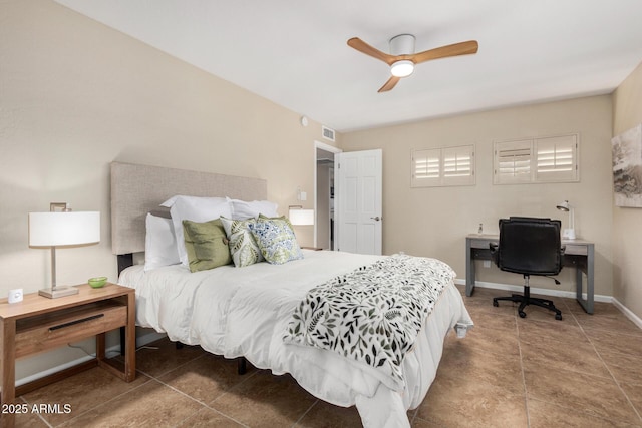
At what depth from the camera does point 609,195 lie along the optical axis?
371cm

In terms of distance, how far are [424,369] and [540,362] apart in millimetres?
1379

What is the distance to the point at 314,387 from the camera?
4.64 feet

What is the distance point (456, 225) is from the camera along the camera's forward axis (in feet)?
14.9

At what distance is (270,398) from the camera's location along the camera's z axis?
5.97 ft

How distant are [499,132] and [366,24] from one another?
9.66 ft

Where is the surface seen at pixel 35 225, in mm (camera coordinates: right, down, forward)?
(-1559, 60, 1663)

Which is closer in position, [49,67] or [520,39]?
[49,67]

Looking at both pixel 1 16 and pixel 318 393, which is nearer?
pixel 318 393

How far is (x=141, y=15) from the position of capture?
7.16ft

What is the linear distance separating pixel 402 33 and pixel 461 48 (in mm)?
464

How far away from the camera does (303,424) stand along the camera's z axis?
160cm

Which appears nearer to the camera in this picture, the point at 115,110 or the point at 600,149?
the point at 115,110

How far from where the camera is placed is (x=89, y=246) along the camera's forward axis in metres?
2.22

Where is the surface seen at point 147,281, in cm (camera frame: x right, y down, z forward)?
(-123, 48, 216)

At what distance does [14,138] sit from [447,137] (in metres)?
4.72

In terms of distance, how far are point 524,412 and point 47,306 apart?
268 cm

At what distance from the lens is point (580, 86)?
344 cm

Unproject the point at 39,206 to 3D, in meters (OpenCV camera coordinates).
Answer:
(-1.83, -0.05, 1.98)

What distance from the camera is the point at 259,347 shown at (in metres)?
1.60

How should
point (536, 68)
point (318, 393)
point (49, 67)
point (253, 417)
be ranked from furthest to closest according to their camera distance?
point (536, 68)
point (49, 67)
point (253, 417)
point (318, 393)

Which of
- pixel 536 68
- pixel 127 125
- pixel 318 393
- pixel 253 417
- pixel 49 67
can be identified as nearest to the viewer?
pixel 318 393

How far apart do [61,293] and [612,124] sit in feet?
18.3
